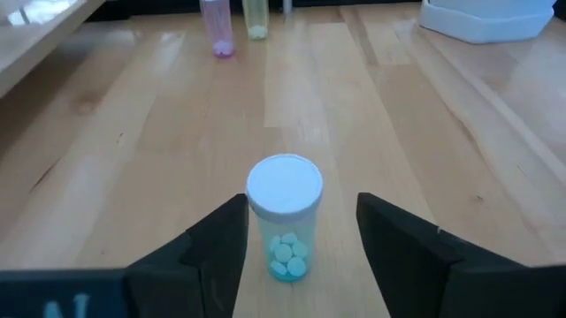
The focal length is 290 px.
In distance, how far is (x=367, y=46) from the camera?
0.30m

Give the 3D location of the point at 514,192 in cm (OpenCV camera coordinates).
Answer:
(13.5, 2.1, 16.4)

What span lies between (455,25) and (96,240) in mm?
368

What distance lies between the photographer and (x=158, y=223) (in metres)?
0.16

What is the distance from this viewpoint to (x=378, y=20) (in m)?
0.34

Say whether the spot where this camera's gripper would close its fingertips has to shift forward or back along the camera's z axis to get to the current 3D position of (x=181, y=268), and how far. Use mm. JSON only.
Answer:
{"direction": "back", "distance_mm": 54}

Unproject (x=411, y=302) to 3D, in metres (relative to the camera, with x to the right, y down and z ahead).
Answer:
(0.035, 0.039, 0.076)

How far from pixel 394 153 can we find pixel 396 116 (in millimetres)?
42

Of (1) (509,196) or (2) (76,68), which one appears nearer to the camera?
(1) (509,196)

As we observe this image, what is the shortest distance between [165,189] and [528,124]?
0.837 feet

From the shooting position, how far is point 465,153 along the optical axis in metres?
0.19

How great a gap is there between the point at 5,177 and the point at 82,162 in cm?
4.8

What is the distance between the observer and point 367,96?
0.24 m

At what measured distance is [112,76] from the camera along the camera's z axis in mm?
278

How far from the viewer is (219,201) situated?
0.17m

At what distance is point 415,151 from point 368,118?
0.04m

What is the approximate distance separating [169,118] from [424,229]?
205 millimetres

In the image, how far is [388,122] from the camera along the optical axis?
21.2 centimetres

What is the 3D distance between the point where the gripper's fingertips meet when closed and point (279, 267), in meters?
0.04

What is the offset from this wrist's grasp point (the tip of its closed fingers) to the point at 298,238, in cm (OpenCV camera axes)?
(-0.4, 1.3, 0.0)

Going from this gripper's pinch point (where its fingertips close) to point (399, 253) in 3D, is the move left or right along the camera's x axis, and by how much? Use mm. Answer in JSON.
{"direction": "right", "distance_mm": 23}

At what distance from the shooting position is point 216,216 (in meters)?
0.08

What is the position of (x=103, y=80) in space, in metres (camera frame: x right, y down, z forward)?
(-0.172, -0.073, 0.273)

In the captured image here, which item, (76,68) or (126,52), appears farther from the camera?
(126,52)

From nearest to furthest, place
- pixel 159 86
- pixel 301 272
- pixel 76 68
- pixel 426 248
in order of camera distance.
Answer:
pixel 426 248, pixel 301 272, pixel 159 86, pixel 76 68

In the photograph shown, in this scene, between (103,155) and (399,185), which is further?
(103,155)

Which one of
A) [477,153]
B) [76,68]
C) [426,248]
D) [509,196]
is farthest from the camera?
[76,68]
